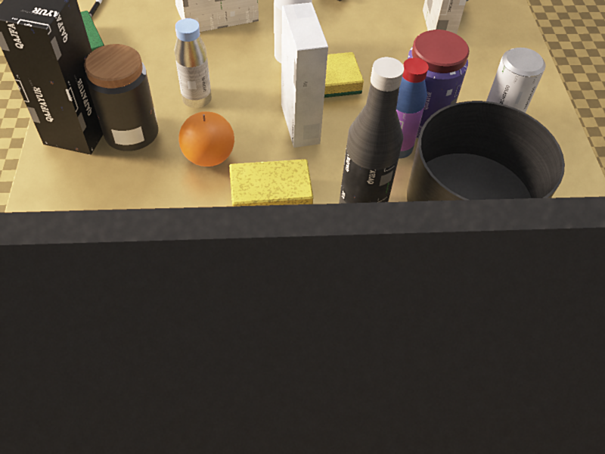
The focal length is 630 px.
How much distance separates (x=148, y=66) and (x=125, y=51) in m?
0.175

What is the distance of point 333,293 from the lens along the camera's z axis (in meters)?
0.361

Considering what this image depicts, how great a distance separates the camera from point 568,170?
33.25 inches

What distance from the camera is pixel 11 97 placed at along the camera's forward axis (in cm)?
190.4

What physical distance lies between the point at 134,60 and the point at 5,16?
5.67 inches

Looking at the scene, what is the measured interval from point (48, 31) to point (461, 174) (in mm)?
528

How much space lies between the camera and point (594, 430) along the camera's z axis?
617 millimetres

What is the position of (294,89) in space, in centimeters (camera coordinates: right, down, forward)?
(-1.0, -17.0, 77.3)

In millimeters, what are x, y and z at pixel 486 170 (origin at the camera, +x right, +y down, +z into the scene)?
(246, -75, 834)

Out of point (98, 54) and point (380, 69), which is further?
point (98, 54)

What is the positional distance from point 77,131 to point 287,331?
0.521m

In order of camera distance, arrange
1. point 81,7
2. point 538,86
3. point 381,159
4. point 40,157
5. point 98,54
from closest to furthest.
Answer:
1. point 381,159
2. point 98,54
3. point 40,157
4. point 538,86
5. point 81,7

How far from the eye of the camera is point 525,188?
2.684 ft

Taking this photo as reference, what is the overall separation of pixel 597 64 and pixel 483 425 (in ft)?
6.124

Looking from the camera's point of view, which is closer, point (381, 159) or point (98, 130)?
point (381, 159)

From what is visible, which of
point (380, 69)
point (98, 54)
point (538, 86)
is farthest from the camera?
point (538, 86)

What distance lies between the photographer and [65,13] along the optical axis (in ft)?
2.288

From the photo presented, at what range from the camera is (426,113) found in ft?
2.702

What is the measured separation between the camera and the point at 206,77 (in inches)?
33.83

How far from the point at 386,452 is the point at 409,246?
382 mm

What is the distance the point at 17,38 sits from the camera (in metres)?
0.690

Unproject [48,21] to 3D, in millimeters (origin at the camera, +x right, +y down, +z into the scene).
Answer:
(-275, -222, 675)

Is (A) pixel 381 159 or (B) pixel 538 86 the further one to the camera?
(B) pixel 538 86
